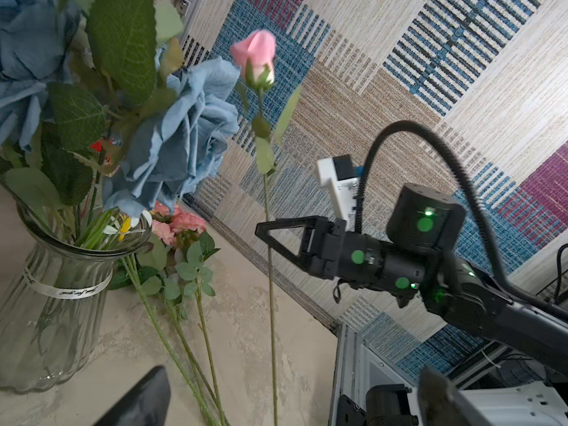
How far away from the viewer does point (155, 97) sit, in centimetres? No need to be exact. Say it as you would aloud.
Fifteen centimetres
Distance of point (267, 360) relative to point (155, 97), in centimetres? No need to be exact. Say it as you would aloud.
Forty-nine centimetres
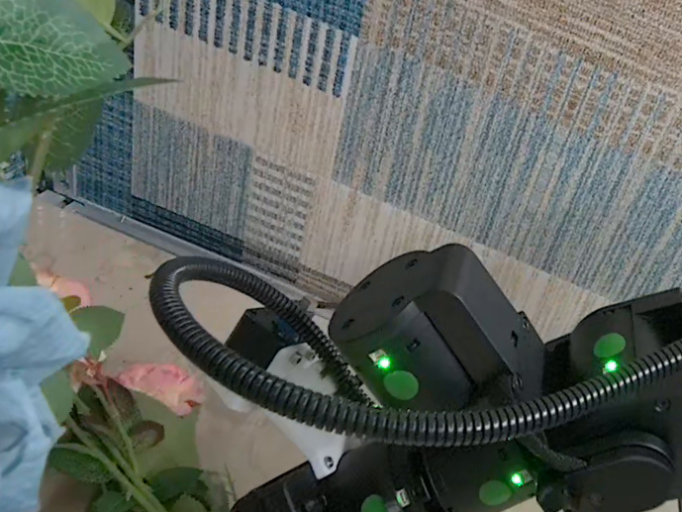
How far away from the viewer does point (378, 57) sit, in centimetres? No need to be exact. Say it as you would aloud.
Sixty-one centimetres
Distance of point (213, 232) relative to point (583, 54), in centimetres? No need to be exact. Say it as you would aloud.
Forty-five centimetres
